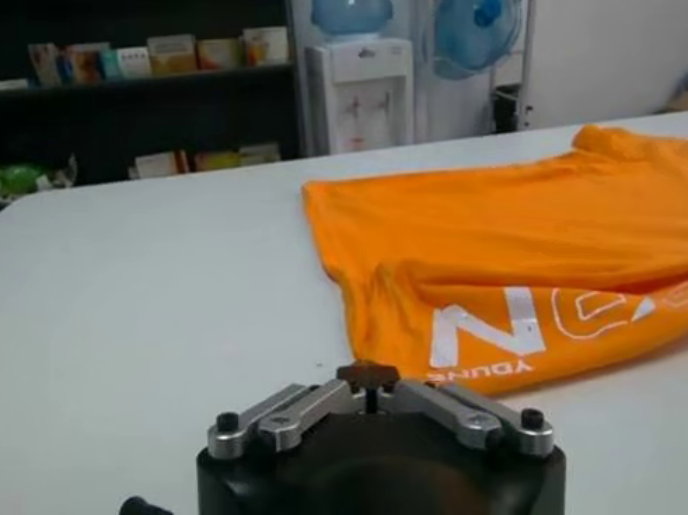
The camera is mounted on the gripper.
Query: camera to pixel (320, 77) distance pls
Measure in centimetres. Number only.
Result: 144.7
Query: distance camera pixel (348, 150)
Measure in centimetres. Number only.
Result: 155.4
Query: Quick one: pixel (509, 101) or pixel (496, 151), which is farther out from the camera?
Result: pixel (509, 101)
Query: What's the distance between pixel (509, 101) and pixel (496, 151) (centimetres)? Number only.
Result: 138.9
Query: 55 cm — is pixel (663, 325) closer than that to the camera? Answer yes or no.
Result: yes
